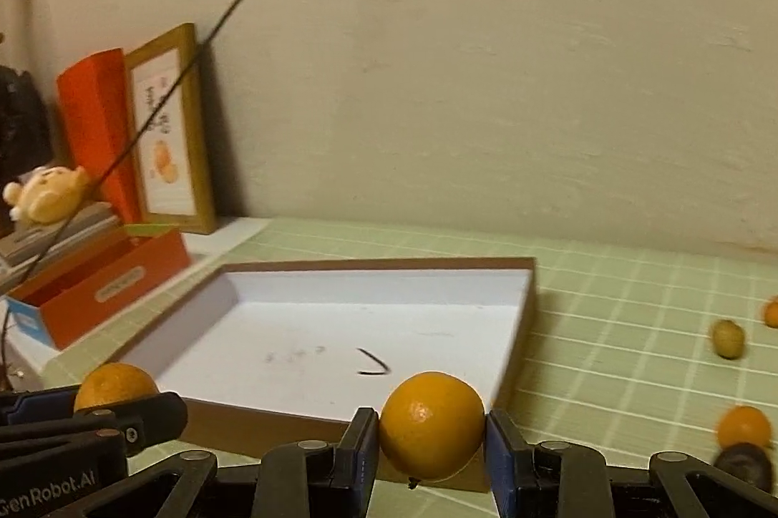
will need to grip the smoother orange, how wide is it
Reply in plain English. 1 in
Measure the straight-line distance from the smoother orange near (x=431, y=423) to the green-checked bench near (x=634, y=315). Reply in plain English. About 13 in.
